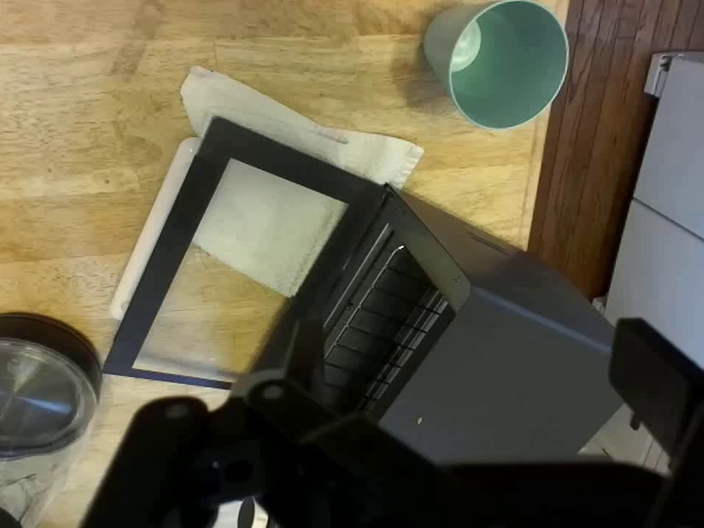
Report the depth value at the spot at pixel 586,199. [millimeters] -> I'd estimate 1538 millimeters.
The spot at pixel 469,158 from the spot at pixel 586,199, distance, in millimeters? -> Best guess: 1137 millimeters.
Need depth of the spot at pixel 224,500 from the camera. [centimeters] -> 11.5 centimeters, roughly.
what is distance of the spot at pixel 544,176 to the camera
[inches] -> Maybe 58.2 inches.
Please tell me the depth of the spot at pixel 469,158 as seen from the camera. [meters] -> 0.550 meters, roughly.
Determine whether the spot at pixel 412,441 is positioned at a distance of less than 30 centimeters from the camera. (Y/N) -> N
